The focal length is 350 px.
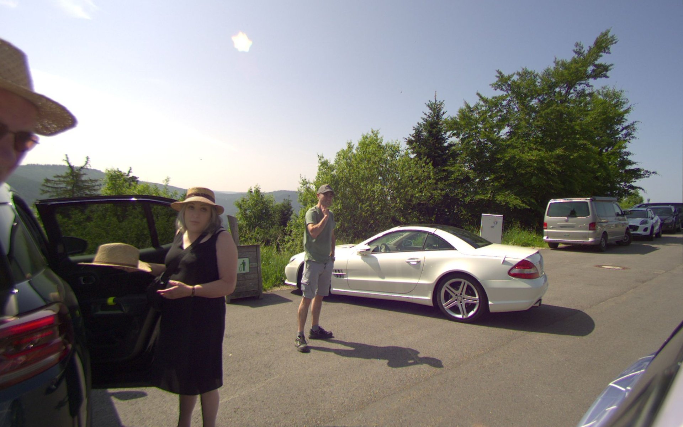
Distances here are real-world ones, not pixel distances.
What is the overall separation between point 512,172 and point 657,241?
25.2 ft

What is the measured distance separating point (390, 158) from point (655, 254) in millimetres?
11238

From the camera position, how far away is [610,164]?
22.7 meters

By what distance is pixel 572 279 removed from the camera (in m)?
7.74

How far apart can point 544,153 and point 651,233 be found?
628 centimetres

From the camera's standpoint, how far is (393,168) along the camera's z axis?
20736 millimetres

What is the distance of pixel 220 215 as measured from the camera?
2.15 metres

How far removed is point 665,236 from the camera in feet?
59.5

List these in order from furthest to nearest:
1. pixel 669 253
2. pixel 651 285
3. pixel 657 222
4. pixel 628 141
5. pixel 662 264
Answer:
pixel 628 141, pixel 657 222, pixel 669 253, pixel 662 264, pixel 651 285

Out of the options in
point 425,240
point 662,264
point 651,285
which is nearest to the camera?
point 425,240

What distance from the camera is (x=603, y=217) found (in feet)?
42.8

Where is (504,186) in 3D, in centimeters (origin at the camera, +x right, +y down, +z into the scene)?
(888, -114, 1872)

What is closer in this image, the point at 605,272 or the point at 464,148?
the point at 605,272

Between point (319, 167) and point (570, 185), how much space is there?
48.5 feet

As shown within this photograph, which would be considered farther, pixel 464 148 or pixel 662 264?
pixel 464 148

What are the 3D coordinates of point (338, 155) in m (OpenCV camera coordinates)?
(0.08, -3.13, 21.17)

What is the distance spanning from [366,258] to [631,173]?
80.7 feet

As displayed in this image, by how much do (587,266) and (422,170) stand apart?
9.59 metres

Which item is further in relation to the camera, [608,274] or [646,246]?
[646,246]

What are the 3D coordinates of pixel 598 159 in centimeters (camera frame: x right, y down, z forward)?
(1663, -304, 2249)

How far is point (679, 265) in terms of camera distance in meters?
9.61

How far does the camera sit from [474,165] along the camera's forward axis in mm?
21579

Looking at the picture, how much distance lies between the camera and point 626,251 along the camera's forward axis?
12.7 meters
